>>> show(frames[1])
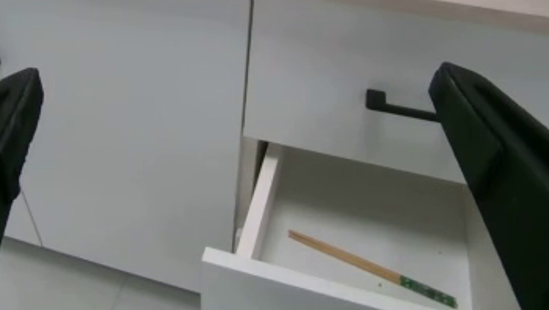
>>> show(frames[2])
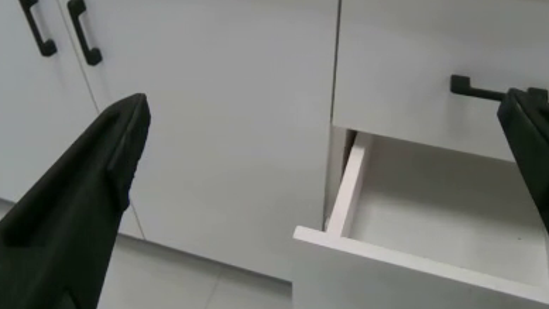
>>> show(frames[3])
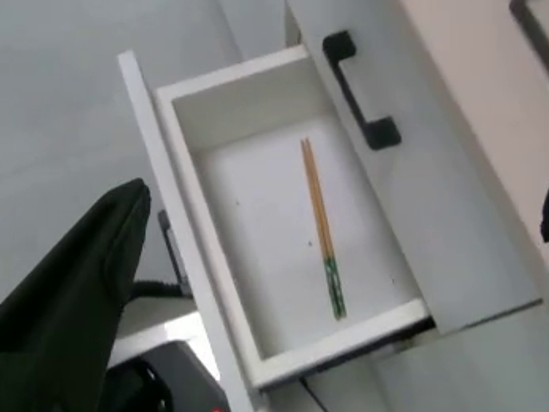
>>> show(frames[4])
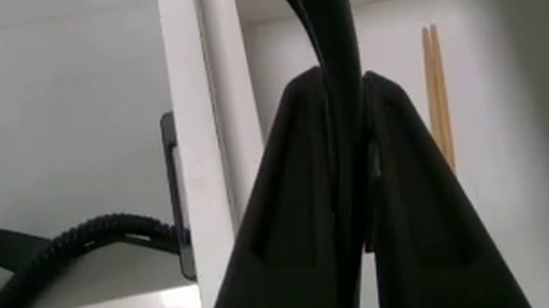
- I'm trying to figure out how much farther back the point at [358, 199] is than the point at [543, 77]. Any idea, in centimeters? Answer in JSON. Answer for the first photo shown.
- {"result_cm": 30.4}
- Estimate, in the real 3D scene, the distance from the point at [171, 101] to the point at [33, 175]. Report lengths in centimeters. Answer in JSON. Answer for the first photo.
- {"result_cm": 33.1}
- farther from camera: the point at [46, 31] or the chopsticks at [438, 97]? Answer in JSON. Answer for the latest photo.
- {"result": "point at [46, 31]"}
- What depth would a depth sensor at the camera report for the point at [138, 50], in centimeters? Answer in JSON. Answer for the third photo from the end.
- {"result_cm": 63.7}
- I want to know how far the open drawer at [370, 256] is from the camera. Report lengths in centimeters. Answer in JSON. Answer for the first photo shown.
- {"result_cm": 77.3}
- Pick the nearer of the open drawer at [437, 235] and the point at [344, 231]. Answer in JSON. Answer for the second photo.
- {"result": "point at [344, 231]"}
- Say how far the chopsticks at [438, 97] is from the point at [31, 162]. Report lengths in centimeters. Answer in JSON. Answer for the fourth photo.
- {"result_cm": 61.5}
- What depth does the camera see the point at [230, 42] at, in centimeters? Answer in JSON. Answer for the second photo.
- {"result_cm": 58.1}
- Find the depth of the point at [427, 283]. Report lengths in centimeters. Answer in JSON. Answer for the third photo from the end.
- {"result_cm": 47.5}
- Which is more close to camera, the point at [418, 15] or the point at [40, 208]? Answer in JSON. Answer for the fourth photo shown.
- {"result": "point at [418, 15]"}
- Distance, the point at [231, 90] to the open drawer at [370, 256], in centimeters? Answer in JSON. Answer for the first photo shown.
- {"result_cm": 33.4}
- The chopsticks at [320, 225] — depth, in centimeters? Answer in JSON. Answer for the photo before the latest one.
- {"result_cm": 65.1}
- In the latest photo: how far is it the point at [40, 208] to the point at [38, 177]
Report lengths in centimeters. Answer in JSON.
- {"result_cm": 4.3}
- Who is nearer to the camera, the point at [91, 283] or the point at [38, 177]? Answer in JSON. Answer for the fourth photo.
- {"result": "point at [91, 283]"}
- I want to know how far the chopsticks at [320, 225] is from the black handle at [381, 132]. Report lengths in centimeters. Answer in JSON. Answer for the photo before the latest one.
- {"result_cm": 28.9}
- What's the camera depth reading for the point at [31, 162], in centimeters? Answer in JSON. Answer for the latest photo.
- {"result_cm": 83.6}
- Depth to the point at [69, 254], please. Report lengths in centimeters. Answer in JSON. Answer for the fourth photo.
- {"result_cm": 56.1}
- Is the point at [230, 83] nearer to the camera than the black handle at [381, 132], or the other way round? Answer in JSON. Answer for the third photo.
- {"result": "black handle at [381, 132]"}
